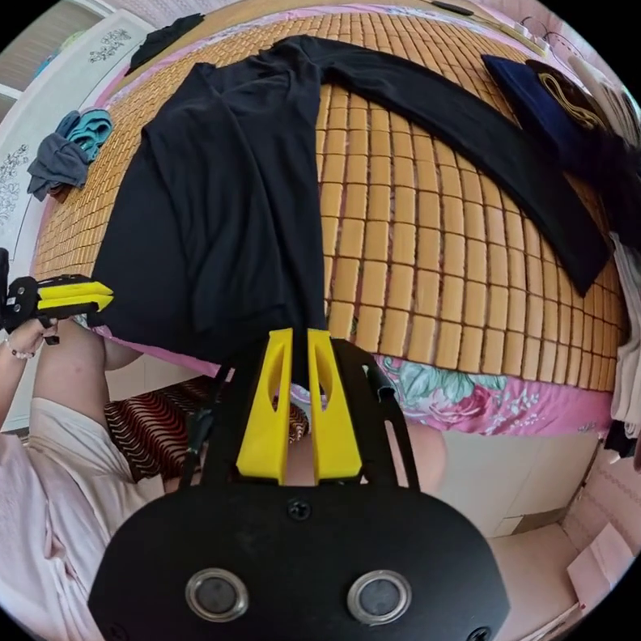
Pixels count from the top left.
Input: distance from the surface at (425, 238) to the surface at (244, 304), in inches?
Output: approximately 6.6 inches
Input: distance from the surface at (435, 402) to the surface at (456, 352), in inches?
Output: approximately 1.8 inches
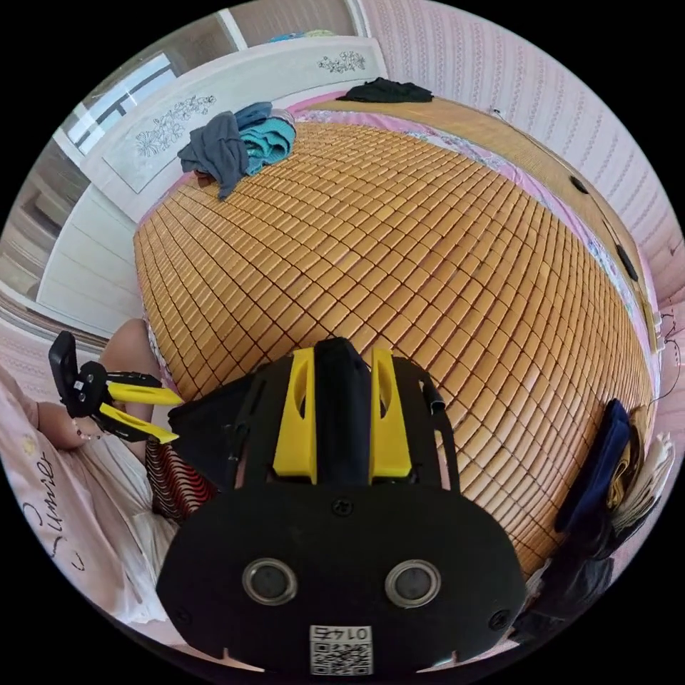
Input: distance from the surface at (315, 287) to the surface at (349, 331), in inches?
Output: approximately 3.0 inches
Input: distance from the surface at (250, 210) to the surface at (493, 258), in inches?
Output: approximately 16.7 inches
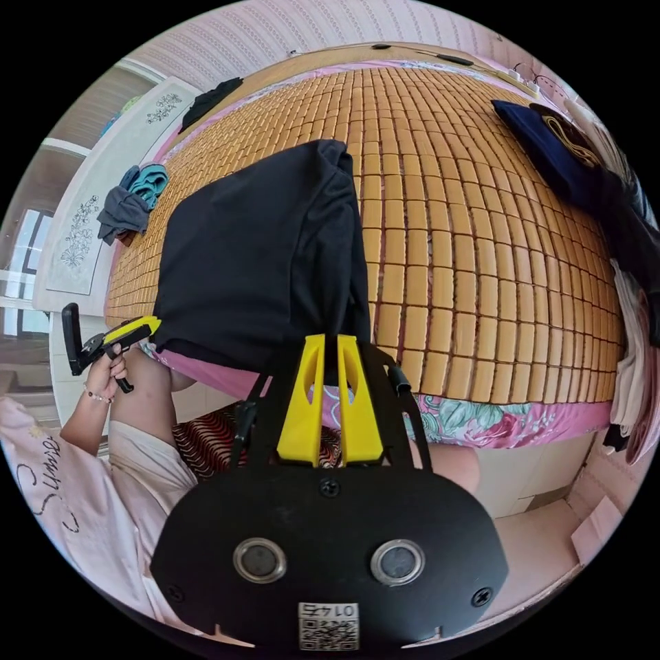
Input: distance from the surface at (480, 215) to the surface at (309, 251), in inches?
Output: approximately 6.9 inches
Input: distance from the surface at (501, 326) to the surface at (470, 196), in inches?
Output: approximately 5.3 inches
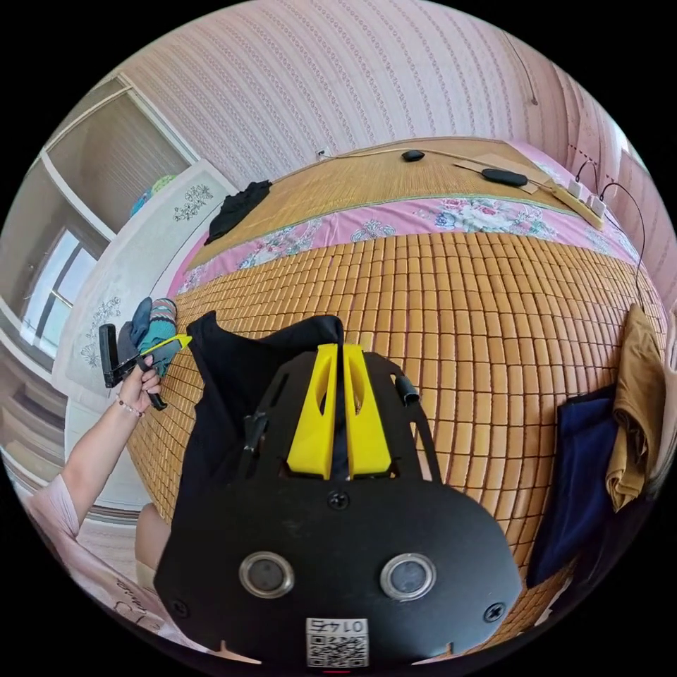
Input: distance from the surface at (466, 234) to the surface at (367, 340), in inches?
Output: approximately 11.1 inches
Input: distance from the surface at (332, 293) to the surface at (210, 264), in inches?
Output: approximately 28.2 inches
